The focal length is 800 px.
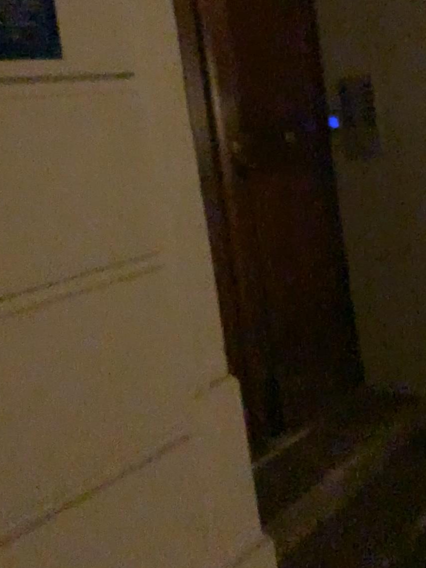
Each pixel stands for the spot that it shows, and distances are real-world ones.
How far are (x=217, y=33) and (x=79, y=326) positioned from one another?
62.9 inches

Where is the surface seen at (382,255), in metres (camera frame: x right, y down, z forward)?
(0.69, -0.12, 3.23)

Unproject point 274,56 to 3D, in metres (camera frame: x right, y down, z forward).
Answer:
(0.24, -0.89, 3.08)

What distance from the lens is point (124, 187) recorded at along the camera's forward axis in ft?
5.43

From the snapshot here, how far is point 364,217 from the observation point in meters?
3.24

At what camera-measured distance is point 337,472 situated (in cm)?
280

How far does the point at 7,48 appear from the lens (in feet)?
4.62

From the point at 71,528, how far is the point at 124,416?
0.23 metres

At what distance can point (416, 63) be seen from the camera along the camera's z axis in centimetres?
297

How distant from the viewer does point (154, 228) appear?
5.75 feet

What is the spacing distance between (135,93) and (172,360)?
0.58 metres

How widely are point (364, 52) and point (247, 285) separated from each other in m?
1.03

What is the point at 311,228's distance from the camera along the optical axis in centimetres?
327

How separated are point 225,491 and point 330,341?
1478 mm

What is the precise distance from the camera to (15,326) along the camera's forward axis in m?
1.45

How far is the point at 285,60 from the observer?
3134mm

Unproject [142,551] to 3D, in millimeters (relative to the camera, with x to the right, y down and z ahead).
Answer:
(-140, 535, 1699)
